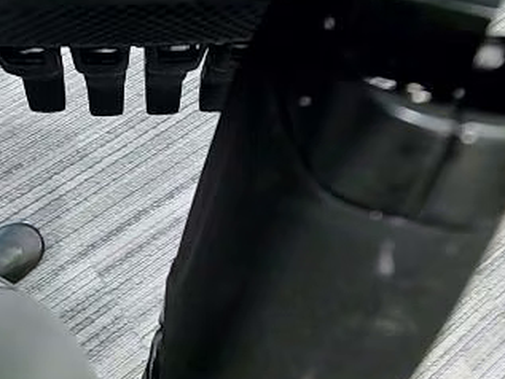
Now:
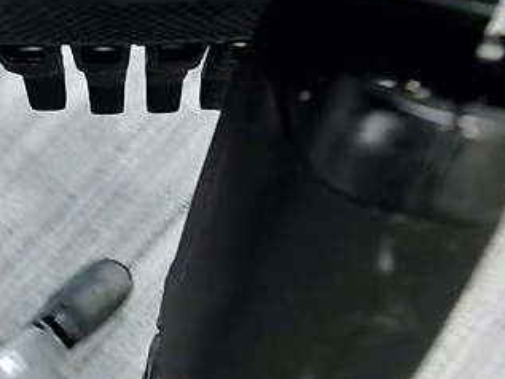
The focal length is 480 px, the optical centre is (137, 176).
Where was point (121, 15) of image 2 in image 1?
on the gripper
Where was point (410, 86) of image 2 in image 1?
on the gripper
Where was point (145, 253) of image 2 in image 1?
hidden
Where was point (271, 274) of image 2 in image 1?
on the gripper
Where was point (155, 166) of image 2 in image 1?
hidden
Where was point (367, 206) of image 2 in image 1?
on the gripper
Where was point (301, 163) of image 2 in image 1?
on the gripper
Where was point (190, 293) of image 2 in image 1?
on the gripper
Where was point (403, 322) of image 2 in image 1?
on the gripper
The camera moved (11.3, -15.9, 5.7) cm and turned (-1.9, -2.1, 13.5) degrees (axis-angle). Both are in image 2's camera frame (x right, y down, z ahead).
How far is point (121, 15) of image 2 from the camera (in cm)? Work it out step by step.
In image 1: it moves with the camera, so can't triangulate
Estimated depth ≈ 7.5 cm
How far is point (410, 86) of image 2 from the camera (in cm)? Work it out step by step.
In image 1: it moves with the camera, so can't triangulate
Estimated depth ≈ 4.6 cm
